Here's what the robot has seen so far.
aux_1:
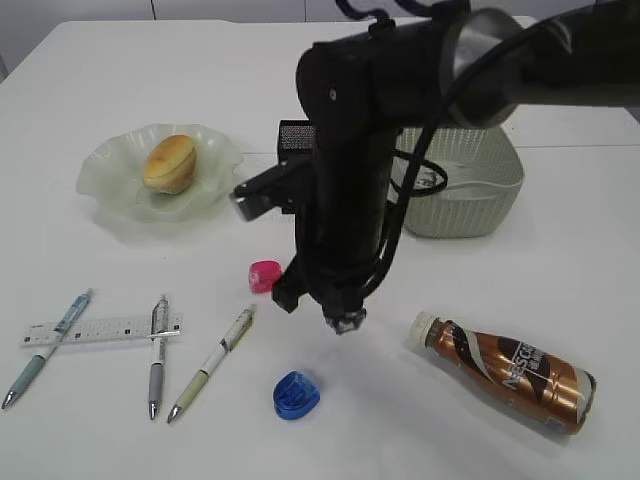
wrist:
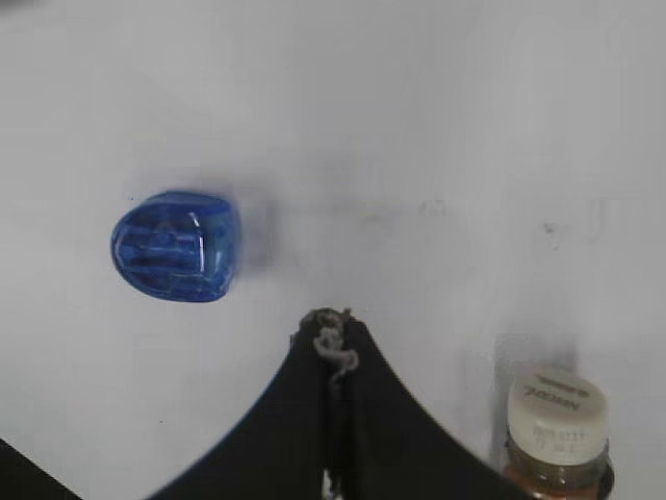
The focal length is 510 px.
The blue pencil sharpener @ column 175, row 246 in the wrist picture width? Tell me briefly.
Around 1.7 inches, I'd say.
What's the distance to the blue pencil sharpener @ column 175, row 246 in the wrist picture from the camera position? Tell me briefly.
It's 7.0 inches away.
